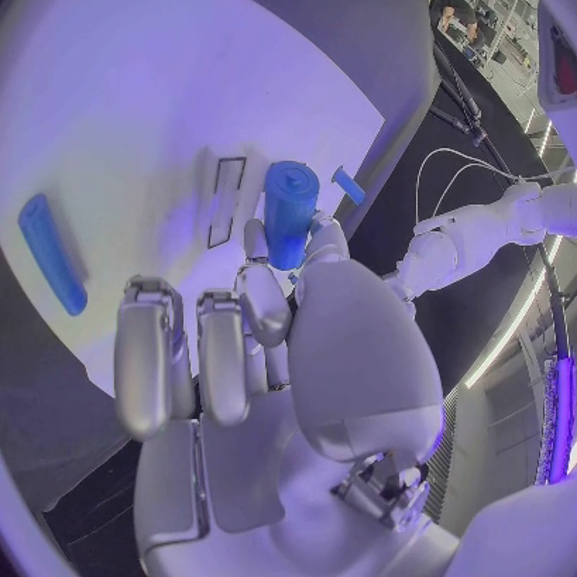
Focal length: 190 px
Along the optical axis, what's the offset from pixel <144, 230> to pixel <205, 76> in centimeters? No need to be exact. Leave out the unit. -3
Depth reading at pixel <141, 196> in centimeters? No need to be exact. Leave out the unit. 7
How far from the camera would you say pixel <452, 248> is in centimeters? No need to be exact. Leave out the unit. 26
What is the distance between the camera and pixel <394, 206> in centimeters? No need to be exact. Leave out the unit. 62
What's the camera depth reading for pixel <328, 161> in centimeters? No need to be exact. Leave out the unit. 19
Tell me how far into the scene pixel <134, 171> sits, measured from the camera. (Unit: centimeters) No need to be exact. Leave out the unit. 6
